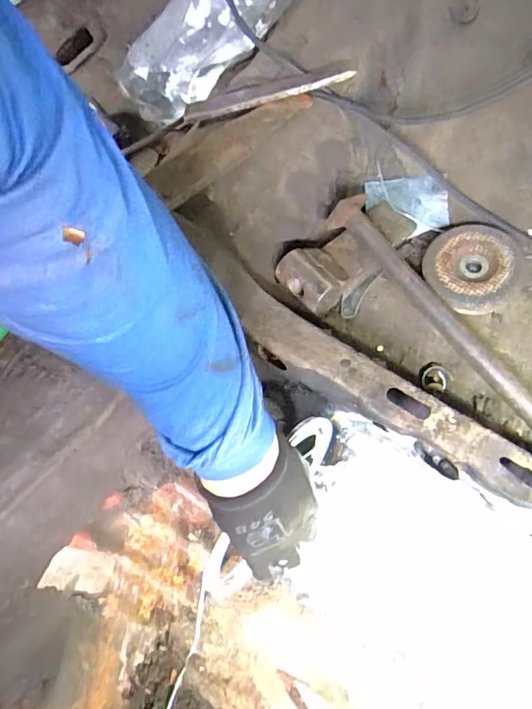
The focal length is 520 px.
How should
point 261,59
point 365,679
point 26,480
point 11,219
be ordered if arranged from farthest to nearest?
1. point 261,59
2. point 365,679
3. point 26,480
4. point 11,219

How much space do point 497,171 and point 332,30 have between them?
235 mm

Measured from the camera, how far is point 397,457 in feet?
1.679

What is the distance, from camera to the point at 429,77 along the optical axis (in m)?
0.553

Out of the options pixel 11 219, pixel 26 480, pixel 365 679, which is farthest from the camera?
pixel 365 679

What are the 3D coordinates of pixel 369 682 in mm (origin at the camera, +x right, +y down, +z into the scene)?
(97, 309, 480)

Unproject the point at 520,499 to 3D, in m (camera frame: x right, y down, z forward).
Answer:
(0.206, 0.117, 0.414)

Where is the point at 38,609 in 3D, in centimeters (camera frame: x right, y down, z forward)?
(-20.1, 22.5, 45.7)

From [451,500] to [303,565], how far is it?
0.162 metres

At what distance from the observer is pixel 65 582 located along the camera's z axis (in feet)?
1.589

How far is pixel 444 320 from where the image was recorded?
1.643 feet

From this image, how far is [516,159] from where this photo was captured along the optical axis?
1.737ft

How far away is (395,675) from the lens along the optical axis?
1.582 feet

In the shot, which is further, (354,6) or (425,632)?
(354,6)

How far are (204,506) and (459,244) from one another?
14.84 inches

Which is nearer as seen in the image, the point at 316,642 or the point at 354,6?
the point at 316,642

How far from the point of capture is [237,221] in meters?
0.504

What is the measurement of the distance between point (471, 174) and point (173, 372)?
1.358ft

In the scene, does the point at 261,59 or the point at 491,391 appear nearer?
the point at 491,391

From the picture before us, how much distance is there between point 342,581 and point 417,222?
1.258 feet

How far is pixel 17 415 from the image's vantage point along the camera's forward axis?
43.1cm

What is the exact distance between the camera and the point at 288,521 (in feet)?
1.441

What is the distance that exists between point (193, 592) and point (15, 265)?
1.375 feet
